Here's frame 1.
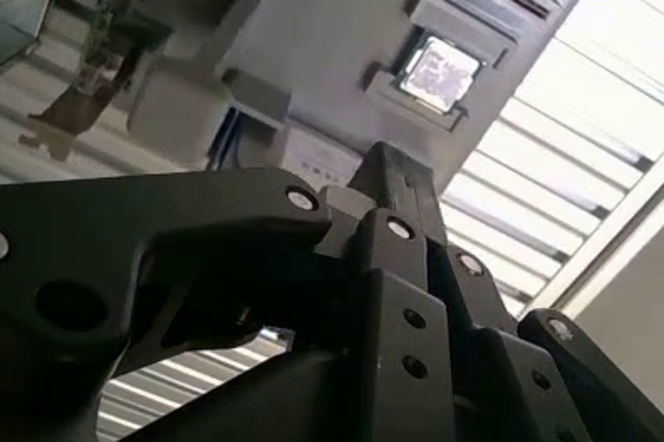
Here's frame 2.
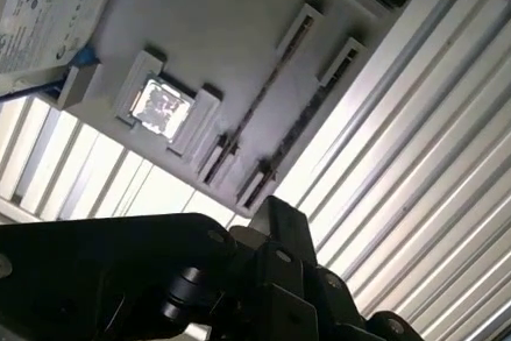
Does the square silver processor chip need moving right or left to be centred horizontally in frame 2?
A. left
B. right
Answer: B
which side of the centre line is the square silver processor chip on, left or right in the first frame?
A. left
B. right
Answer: B
